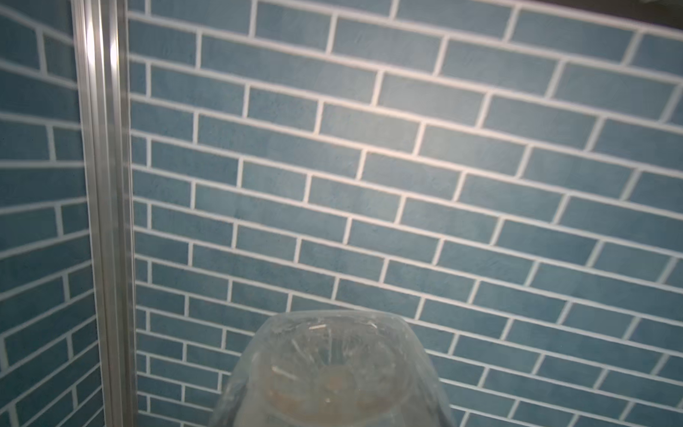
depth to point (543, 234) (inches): 13
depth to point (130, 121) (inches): 13
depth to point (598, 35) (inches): 11
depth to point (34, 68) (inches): 10
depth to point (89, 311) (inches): 13
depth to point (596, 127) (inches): 12
